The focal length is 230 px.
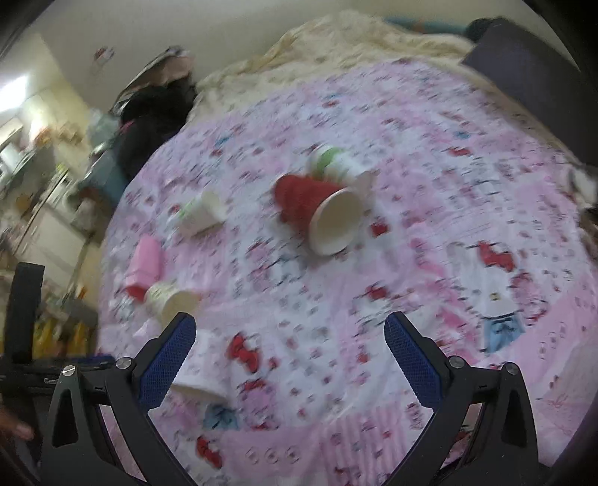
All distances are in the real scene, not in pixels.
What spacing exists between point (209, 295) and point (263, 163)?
29.2cm

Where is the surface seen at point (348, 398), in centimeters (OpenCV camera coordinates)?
(5.7, 14.6, 18.4)

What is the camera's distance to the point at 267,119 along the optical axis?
57.2 cm

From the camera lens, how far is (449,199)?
256mm

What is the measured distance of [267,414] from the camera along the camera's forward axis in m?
0.197

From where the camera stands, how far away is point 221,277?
13.19 inches

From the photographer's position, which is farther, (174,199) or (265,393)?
(174,199)

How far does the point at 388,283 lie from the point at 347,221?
9.3 cm

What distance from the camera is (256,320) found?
277 millimetres

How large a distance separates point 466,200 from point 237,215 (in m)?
0.373

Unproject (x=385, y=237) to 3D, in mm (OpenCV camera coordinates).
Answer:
(122, -14, 273)

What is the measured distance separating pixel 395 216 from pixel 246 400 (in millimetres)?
289

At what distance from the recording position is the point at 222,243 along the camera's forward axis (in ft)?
1.230

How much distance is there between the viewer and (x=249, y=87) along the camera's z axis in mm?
933

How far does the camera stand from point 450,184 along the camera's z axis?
267mm

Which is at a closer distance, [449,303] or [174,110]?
[449,303]

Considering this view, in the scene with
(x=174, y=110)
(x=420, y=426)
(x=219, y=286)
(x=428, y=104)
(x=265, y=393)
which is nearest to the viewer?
(x=420, y=426)
